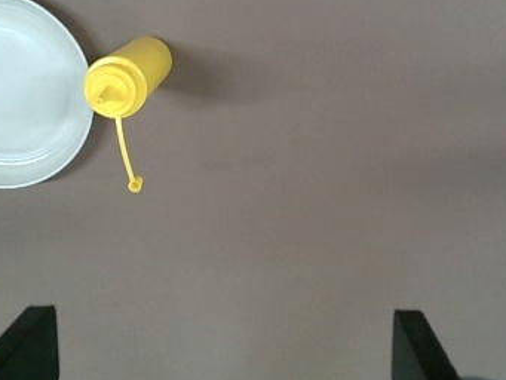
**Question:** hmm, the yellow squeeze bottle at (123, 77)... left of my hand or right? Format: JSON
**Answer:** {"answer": "left"}

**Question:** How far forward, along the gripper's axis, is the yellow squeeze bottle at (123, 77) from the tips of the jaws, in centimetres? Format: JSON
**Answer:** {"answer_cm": 26.0}

